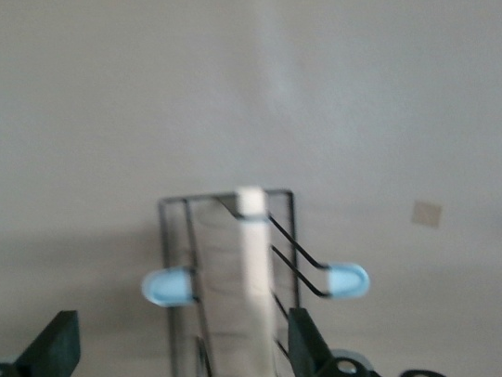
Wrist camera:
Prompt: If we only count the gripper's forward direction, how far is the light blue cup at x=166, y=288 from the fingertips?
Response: ~104 mm

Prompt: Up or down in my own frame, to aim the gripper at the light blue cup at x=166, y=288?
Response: down

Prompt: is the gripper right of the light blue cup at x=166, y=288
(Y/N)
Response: Y

